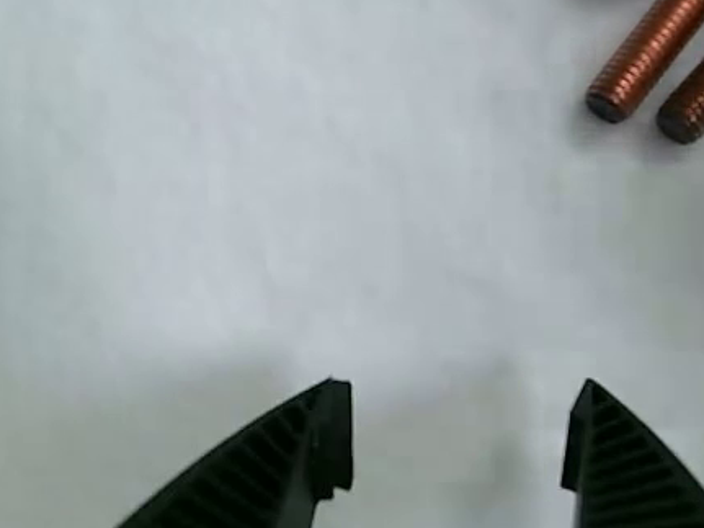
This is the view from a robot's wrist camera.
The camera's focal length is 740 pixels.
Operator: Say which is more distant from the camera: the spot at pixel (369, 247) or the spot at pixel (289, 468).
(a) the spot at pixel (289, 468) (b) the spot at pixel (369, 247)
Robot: (b) the spot at pixel (369, 247)
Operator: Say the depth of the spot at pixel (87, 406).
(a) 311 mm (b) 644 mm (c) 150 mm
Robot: (c) 150 mm
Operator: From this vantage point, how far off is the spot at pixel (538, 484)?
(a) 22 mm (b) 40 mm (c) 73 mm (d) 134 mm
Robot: (d) 134 mm
